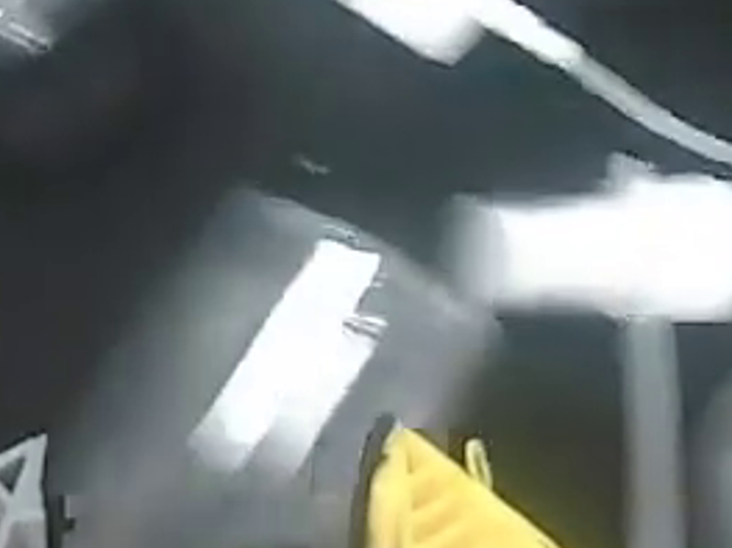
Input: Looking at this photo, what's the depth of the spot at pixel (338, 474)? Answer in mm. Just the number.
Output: 200
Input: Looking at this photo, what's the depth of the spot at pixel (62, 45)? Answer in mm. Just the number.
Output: 190
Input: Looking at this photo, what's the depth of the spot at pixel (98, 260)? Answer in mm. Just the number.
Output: 191
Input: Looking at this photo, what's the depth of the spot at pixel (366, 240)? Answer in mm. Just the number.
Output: 203
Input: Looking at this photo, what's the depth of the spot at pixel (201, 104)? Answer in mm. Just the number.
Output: 197
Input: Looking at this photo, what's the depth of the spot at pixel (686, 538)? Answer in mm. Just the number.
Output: 218
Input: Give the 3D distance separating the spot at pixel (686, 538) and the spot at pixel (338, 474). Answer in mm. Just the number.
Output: 61
